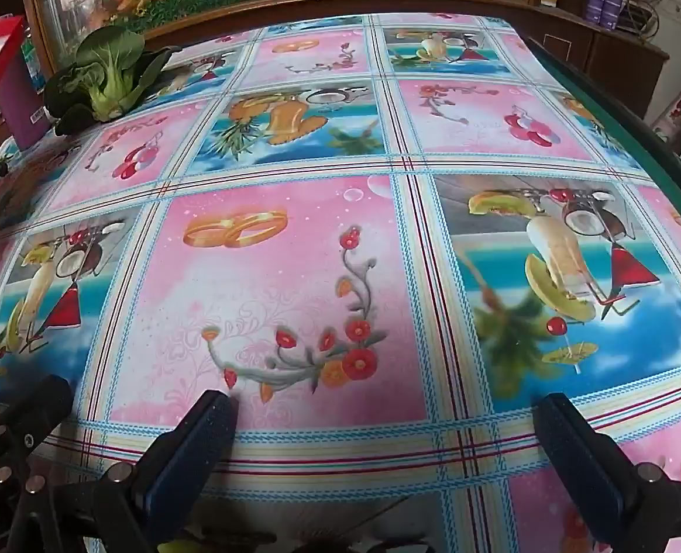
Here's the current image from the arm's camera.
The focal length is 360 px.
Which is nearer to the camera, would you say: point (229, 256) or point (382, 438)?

point (382, 438)

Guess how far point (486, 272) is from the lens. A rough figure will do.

14 cm

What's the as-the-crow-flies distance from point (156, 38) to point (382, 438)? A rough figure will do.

133 cm

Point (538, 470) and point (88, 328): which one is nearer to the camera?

point (538, 470)

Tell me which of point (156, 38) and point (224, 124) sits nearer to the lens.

point (224, 124)

